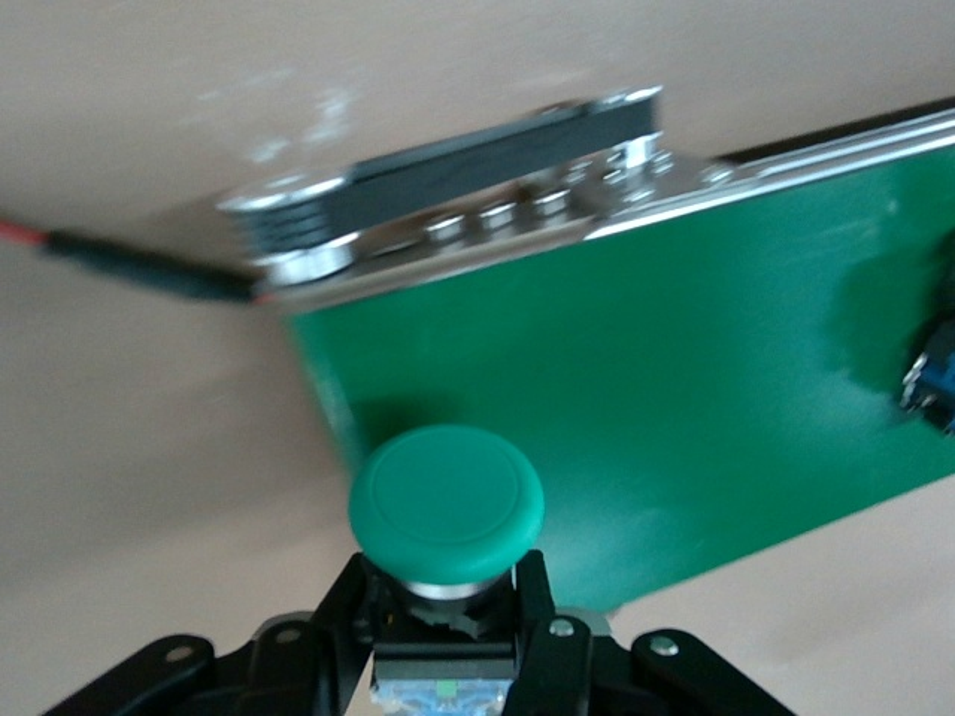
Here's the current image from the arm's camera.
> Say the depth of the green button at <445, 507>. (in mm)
118
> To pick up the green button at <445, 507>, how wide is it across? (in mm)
40
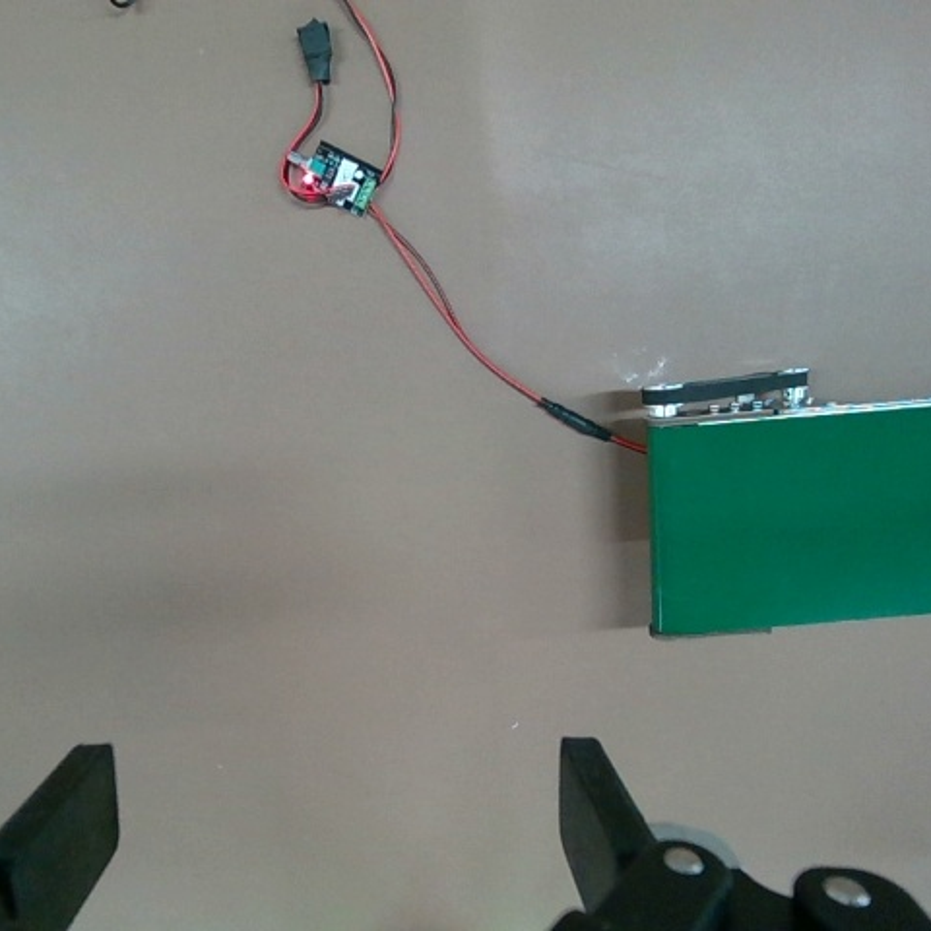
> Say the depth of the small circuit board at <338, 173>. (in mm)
527
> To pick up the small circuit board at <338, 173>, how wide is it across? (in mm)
35
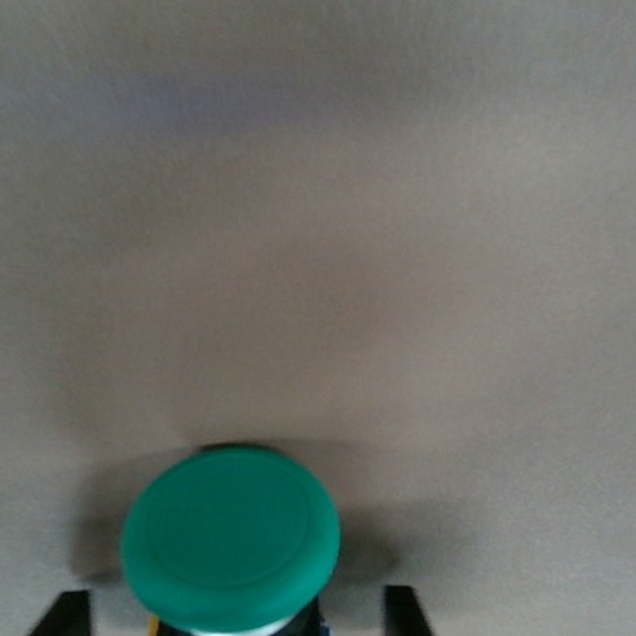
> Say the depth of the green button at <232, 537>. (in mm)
110
